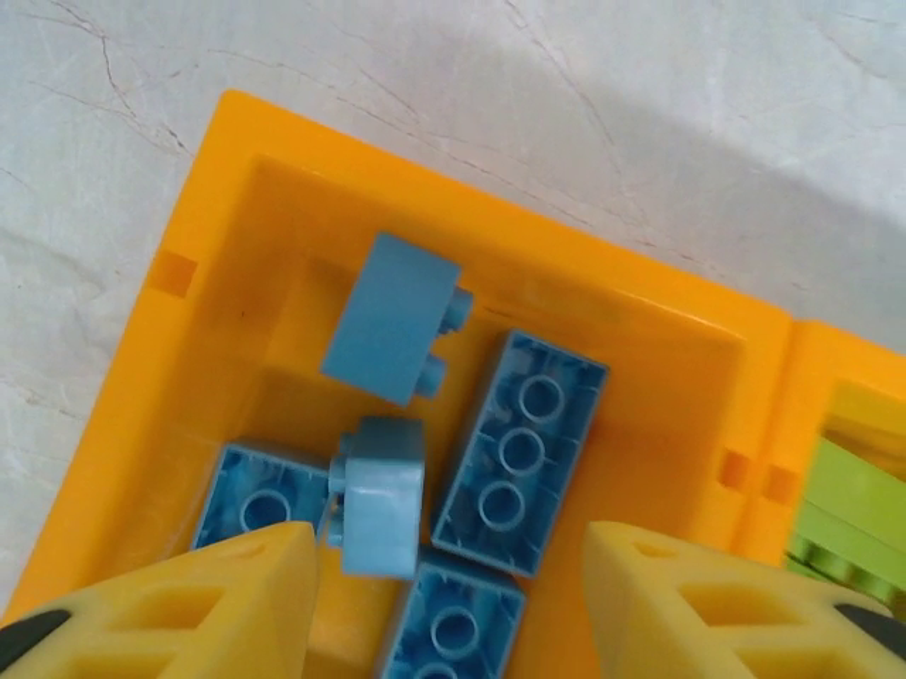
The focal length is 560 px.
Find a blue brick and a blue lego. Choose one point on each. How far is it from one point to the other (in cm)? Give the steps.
Blue brick: at (455, 625), depth ≈ 15.4 cm
Blue lego: at (527, 432), depth ≈ 15.7 cm
Difference across the image ≈ 5.8 cm
Depth difference = 15.7 - 15.4 = 0.3 cm
Total distance = sqrt(difference across the image^2 + depth difference^2) = sqrt(5.8^2 + 0.3^2) = 5.8 cm
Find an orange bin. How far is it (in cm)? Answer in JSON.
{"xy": [285, 204], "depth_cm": 11.7}
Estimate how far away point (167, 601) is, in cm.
7.0
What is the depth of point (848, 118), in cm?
20.6
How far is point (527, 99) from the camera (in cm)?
18.8
